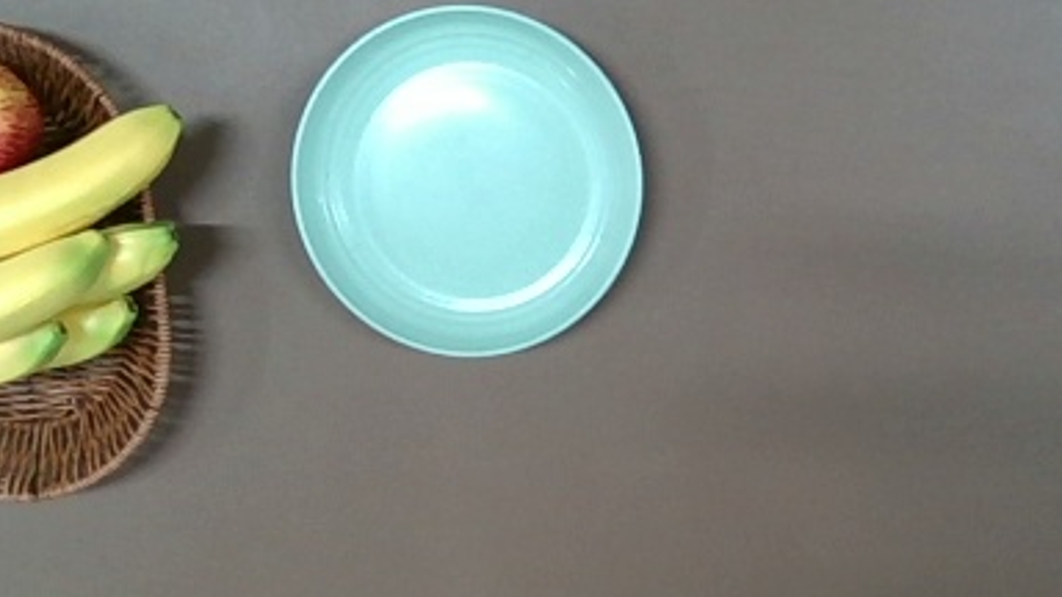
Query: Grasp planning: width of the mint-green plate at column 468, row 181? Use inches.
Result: Somewhere near 7.8 inches.
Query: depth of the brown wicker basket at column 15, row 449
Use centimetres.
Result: Roughly 64.6 centimetres.
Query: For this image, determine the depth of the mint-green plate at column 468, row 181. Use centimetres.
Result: It's 62.5 centimetres away.
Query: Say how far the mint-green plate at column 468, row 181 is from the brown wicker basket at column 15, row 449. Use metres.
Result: My estimate is 0.321 metres.
